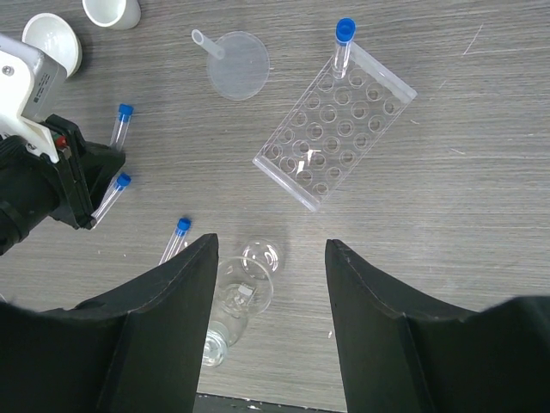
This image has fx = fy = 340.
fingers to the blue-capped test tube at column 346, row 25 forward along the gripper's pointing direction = 6 in
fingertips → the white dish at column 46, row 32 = 14 in
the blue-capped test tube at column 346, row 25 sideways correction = 2 in to the right
